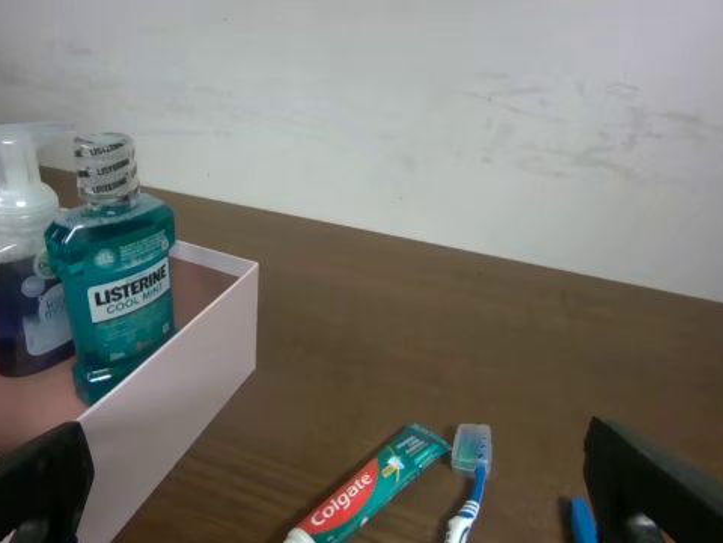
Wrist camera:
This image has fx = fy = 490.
[request] How far does the camera sit from the spot at pixel (571, 444)?
A: 522mm B: 1130mm C: 768mm D: 355mm
[reply] D
[request] how far away is the spot at pixel (86, 118) from the camera in this shot
A: 345mm B: 2462mm C: 1278mm D: 664mm
[reply] D
[request] Compute the depth difference, the spot at pixel (526, 33) minus the spot at pixel (413, 367).
A: 53mm B: 106mm
[reply] B
[request] Which one is closer to the lens, the spot at pixel (490, 521) or the spot at pixel (538, 193), in this image?
A: the spot at pixel (538, 193) B: the spot at pixel (490, 521)
[reply] B
